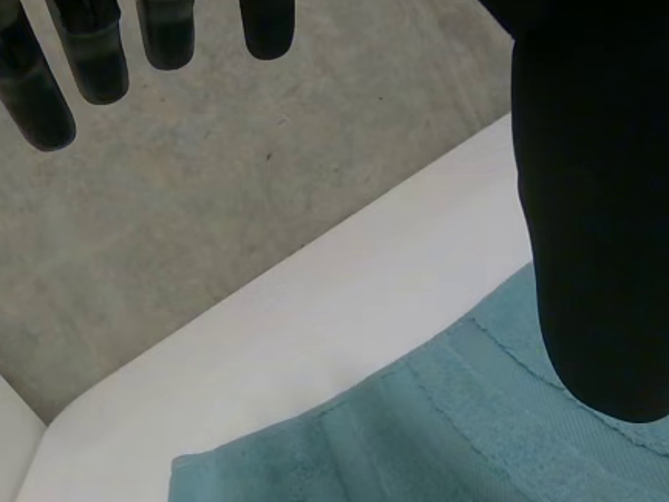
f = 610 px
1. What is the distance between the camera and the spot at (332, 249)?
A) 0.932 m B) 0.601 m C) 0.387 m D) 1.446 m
B
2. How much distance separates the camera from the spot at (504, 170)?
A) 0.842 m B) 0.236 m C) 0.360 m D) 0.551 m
D
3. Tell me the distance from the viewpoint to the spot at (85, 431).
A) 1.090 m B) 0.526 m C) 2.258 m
B
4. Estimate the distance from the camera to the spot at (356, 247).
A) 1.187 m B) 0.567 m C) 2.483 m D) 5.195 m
B
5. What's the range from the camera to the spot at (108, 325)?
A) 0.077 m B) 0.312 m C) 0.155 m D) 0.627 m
D
